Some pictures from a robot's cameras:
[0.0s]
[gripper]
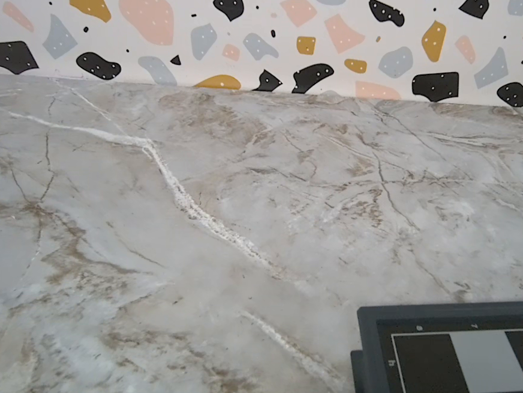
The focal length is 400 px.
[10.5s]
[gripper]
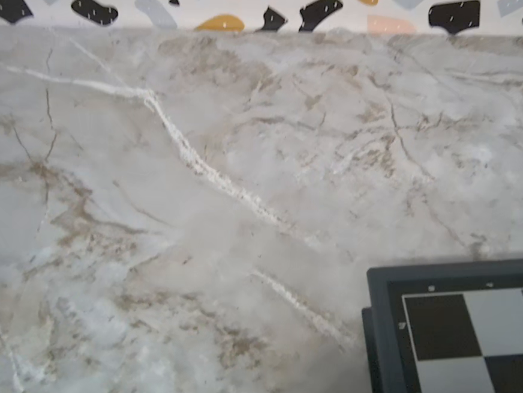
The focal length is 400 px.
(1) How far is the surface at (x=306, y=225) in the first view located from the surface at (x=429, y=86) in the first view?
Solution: Approximately 25.2 cm.
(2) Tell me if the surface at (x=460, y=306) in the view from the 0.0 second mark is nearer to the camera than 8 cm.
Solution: No.
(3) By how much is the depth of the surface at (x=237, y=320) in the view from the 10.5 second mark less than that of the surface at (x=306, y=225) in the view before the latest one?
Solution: 7.5 cm.
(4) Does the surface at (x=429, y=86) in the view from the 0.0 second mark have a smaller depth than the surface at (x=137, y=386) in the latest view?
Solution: No.
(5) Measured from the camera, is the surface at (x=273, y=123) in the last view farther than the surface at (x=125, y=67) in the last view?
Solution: No.
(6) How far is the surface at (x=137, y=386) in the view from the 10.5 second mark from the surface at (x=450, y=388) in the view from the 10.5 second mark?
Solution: Approximately 14.1 cm.
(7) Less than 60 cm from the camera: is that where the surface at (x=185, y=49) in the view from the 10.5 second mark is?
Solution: Yes.
